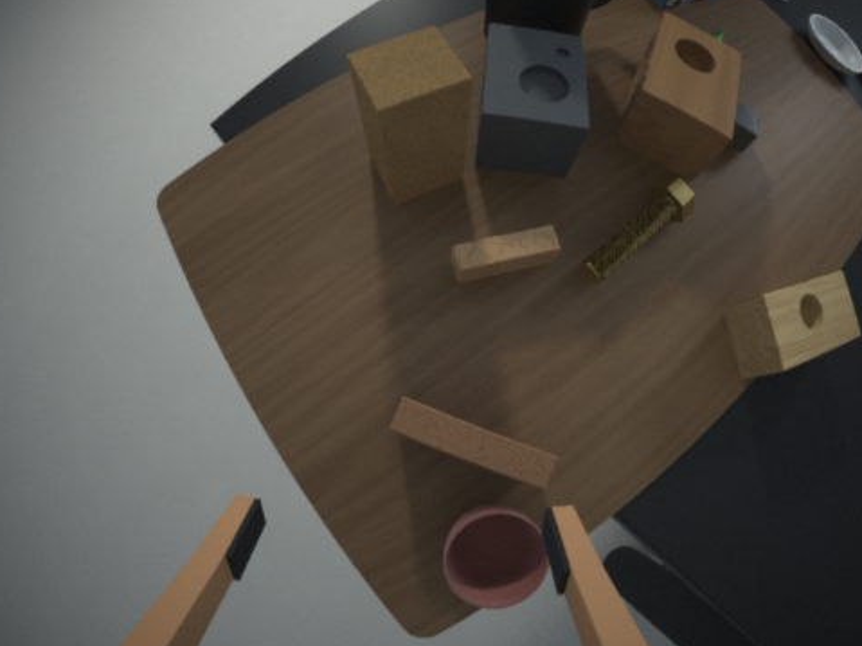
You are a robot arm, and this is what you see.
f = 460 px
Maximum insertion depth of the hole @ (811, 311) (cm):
1.2
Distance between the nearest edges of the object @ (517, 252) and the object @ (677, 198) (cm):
1.5
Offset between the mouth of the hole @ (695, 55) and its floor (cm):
1.5
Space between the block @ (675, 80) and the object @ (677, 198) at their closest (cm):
2.0
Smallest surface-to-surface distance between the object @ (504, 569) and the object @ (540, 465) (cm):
1.5
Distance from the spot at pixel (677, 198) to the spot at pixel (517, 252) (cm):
11.0
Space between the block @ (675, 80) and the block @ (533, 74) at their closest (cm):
3.5
